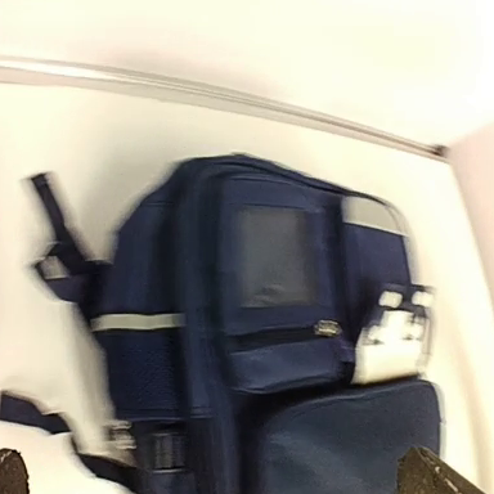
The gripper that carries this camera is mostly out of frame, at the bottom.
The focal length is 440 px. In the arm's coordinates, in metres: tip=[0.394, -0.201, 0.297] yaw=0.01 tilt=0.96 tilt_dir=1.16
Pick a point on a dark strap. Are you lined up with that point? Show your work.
Dark strap: pixel (72, 275)
Going straight down, the gripper lands at: (41, 433)
Error right in the image: about 0.012 m
Error up in the image: about 0.138 m
Image right, in the arm's axes = (cos(yaw), sin(yaw)) = (cos(0.01), sin(0.01)) = (1.000, 0.010)
Image up, in the arm's axes = (-sin(yaw), cos(yaw)) = (-0.010, 1.000)
Move = error right * image right + error up * image up = 0.012 * (1.000, 0.010) + 0.138 * (-0.010, 1.000) = (0.011, 0.138) m
Target = tip + move = (0.394, -0.201) + (0.011, 0.138) = (0.405, -0.063) m
Length of the move = sqrt(0.011^2 + 0.138^2) = 0.138 m
Lined up (within 0.02 m)? 0.138 >= 0.02, so no
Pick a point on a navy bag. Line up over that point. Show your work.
Navy bag: pixel (230, 313)
Going straight down, the gripper lands at: (41, 433)
Error right in the image: about 0.100 m
Error up in the image: about 0.090 m
Image right, in the arm's axes = (cos(yaw), sin(yaw)) = (cos(0.01), sin(0.01)) = (1.000, 0.010)
Image up, in the arm's axes = (-sin(yaw), cos(yaw)) = (-0.010, 1.000)
Move = error right * image right + error up * image up = 0.100 * (1.000, 0.010) + 0.090 * (-0.010, 1.000) = (0.099, 0.091) m
Target = tip + move = (0.394, -0.201) + (0.099, 0.091) = (0.493, -0.110) m
Length of the move = sqrt(0.099^2 + 0.091^2) = 0.134 m
Lined up already (within 0.02 m)? 0.134 >= 0.02, so no
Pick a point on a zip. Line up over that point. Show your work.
Zip: pixel (324, 327)
Going straight down, the gripper lands at: (41, 433)
Error right in the image: about 0.195 m
Error up in the image: about 0.091 m
Image right, in the arm's axes = (cos(yaw), sin(yaw)) = (cos(0.01), sin(0.01)) = (1.000, 0.010)
Image up, in the arm's axes = (-sin(yaw), cos(yaw)) = (-0.010, 1.000)
Move = error right * image right + error up * image up = 0.195 * (1.000, 0.010) + 0.091 * (-0.010, 1.000) = (0.194, 0.093) m
Target = tip + move = (0.394, -0.201) + (0.194, 0.093) = (0.588, -0.108) m
Length of the move = sqrt(0.194^2 + 0.093^2) = 0.215 m
Lined up already (within 0.02 m)? 0.215 >= 0.02, so no
